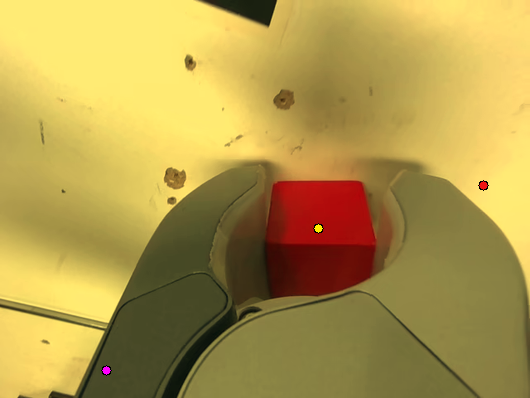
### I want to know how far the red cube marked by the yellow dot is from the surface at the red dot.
78 mm.

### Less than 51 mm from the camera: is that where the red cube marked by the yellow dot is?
No.

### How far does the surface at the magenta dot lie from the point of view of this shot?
60 mm.

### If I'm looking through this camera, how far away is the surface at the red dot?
138 mm.

